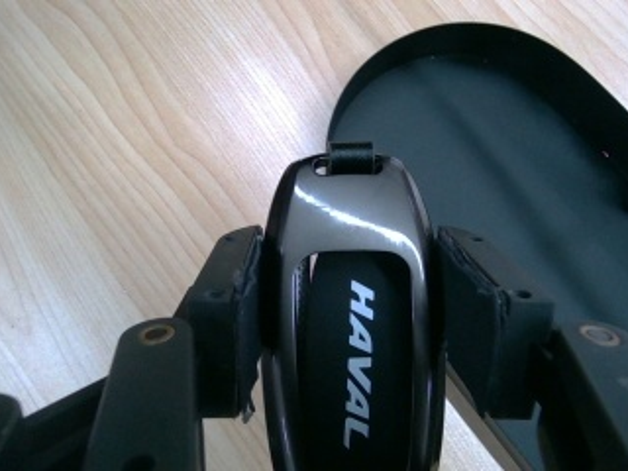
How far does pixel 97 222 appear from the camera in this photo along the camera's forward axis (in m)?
0.240

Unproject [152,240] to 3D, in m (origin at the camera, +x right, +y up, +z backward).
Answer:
(-0.090, -0.003, -0.238)

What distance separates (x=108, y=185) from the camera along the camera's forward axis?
0.801ft

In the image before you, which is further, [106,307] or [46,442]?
[106,307]

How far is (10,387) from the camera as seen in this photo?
224 millimetres

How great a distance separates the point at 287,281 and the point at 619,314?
0.227 meters

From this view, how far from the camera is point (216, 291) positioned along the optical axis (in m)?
0.071

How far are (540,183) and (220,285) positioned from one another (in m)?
0.227

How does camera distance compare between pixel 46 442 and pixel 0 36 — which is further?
pixel 0 36

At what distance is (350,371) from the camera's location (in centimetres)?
8.1

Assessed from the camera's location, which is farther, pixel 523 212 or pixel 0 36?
pixel 0 36

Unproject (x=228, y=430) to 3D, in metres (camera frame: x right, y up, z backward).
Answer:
(-0.044, -0.101, -0.220)

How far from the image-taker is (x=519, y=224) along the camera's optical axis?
0.781ft

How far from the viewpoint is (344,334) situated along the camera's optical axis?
3.19 inches

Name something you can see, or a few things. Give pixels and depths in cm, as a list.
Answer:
- HAVAL key fob (350, 324): 8.1 cm

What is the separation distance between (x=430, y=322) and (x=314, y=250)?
0.026 metres

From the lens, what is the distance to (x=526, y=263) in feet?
0.767

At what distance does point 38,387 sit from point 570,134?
0.327m
